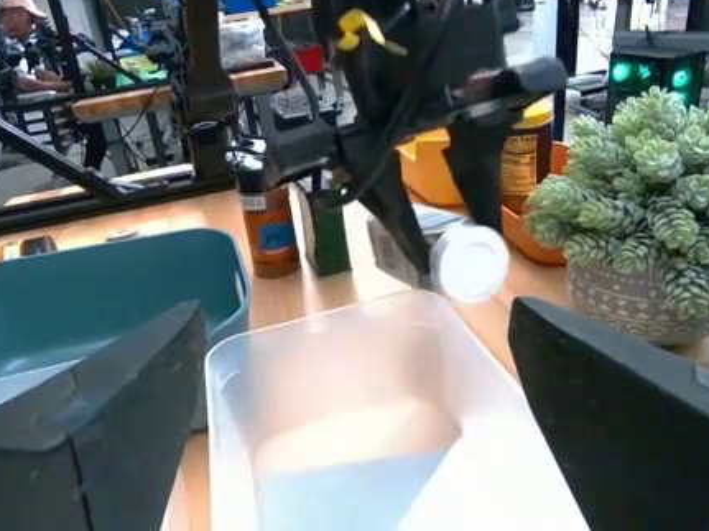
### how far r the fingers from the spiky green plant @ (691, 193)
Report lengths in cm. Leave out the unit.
24.9

